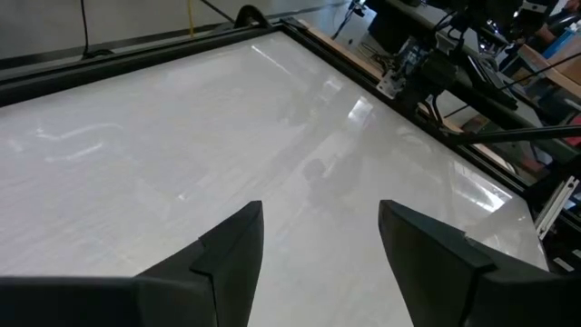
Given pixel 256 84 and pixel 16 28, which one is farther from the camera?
pixel 16 28

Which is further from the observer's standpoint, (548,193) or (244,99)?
(548,193)

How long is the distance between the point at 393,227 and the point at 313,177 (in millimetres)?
344

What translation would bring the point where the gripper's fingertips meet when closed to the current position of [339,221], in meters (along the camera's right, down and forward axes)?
(0.054, 0.056, 0.291)

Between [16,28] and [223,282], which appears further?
[16,28]

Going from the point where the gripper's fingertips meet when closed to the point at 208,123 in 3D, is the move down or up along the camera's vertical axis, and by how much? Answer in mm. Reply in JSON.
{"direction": "up", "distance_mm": 80}

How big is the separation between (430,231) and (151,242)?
0.877 feet

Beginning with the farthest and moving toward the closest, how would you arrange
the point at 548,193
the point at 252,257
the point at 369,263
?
the point at 548,193 → the point at 369,263 → the point at 252,257

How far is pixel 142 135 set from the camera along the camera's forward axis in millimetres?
355

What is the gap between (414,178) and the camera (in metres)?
0.56

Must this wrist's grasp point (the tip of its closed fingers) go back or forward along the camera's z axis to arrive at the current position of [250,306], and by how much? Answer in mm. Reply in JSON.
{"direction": "back", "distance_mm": 21}

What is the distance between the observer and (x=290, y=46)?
71.0cm

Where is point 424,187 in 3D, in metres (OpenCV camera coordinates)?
(0.246, 0.041, 0.548)

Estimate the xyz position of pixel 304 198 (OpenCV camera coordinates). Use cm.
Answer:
(1.6, 4.4, 40.1)

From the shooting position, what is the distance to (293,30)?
28.48 inches

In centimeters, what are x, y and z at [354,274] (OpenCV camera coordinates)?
(7.4, 13.1, 35.2)

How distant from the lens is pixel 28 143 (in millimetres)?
287

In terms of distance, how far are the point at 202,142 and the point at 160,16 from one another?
6.778ft

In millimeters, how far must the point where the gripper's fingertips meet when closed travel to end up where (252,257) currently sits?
32

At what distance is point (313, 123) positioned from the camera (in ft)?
1.75

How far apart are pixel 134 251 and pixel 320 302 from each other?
0.622ft

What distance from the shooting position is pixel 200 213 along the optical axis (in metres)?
0.32

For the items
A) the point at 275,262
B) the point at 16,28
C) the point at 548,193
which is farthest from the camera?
the point at 16,28

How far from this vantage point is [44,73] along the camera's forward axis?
0.34m

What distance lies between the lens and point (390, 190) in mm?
496

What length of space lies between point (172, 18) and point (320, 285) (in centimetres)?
233.2

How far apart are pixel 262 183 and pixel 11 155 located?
0.25 m
